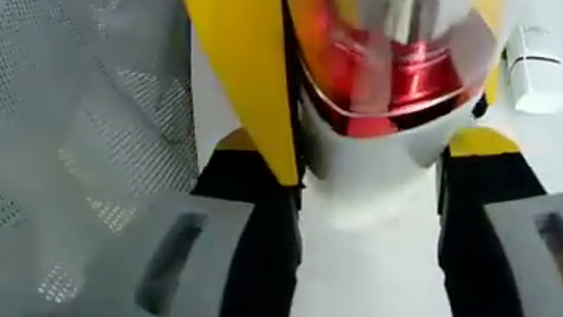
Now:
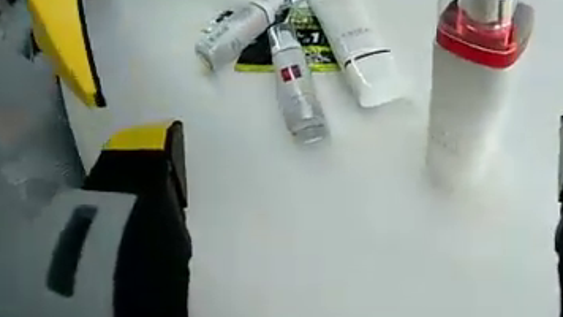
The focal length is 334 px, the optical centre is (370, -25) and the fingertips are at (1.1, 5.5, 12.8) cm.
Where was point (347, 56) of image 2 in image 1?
[521, 52]
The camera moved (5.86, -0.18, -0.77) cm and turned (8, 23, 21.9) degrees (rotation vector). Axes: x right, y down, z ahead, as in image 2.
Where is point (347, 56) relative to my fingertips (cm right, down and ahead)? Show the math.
Same point in image 1: (521, 52)
Lens distortion: too large to triangulate
Depth ≈ 26.7 cm
Right of the camera = (x - centre x) · depth / focal length = (347 - 370) · 26.7 / 334 = -1.8 cm
Down from the camera = (y - centre y) · depth / focal length = (56 - (-25)) · 26.7 / 334 = 6.5 cm
Offset = (right, down, depth) - fingertips = (-1.8, 6.5, 26.7) - (1.1, 5.5, 12.8) = (-2.9, 1.0, 13.9) cm
Would the fingertips close on that exact spot? no
